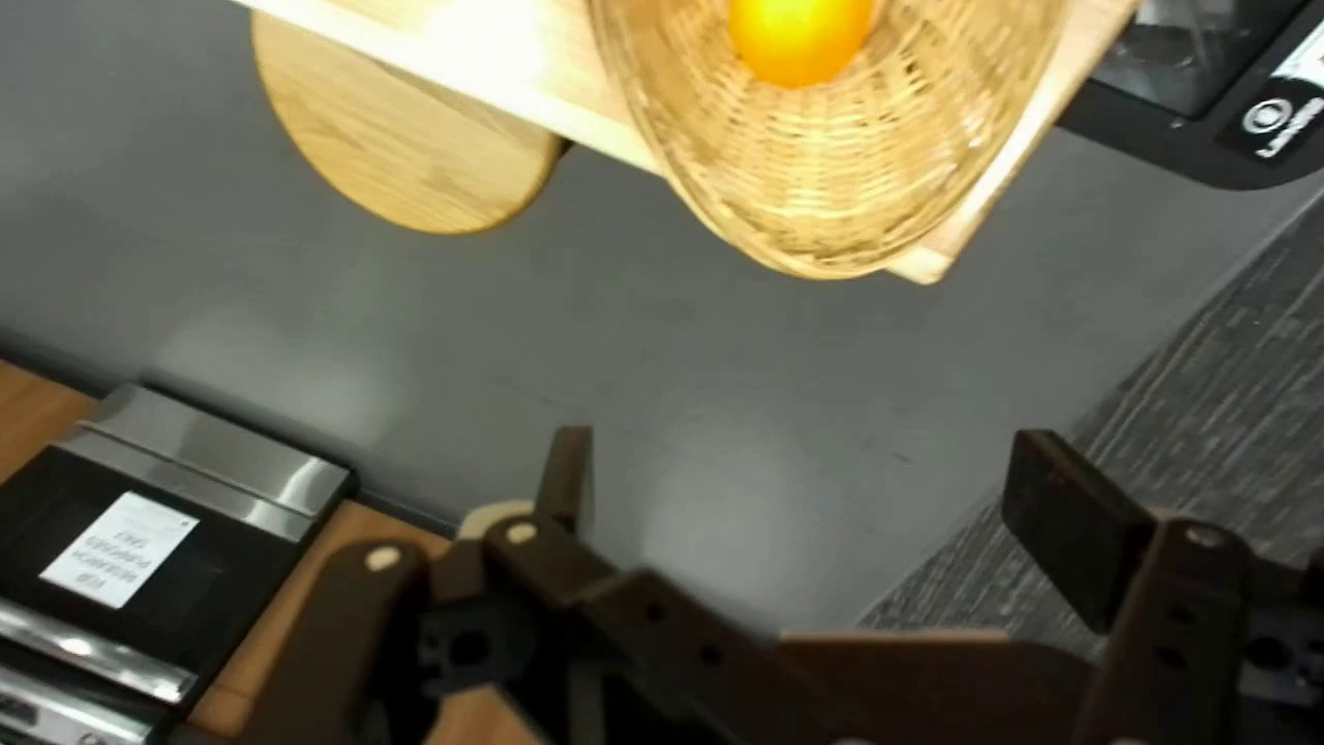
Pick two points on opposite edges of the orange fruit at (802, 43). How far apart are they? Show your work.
Physical size ≈ 5.0 cm
Edges: (733, 43), (863, 43)
Size in the image = 863 − 733 = 130 px
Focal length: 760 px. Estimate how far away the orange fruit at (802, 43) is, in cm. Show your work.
Depth = focal length × physical size ÷ size in the image = 760 × 5.0 ÷ 130 = 29.2 cm
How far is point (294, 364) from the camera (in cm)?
214.4
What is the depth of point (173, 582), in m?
1.924
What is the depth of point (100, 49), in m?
1.623
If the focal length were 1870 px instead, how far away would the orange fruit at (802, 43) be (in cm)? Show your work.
Depth = focal length × physical size ÷ size in the image = 1870 × 5.0 ÷ 130 = 71.9 cm
